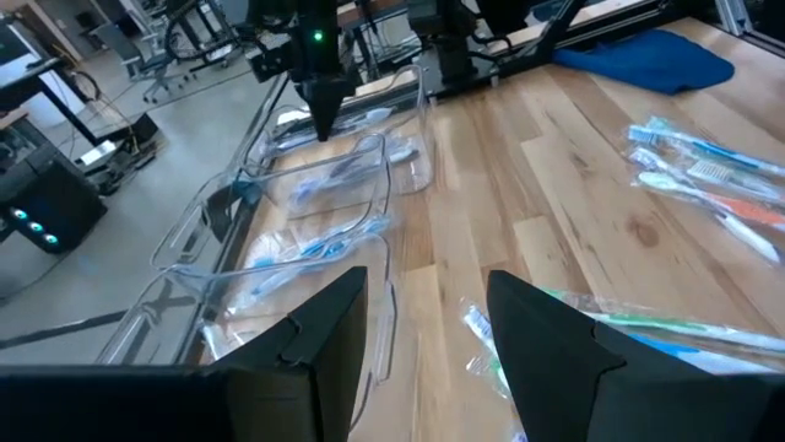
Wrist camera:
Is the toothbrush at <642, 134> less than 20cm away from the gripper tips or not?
No
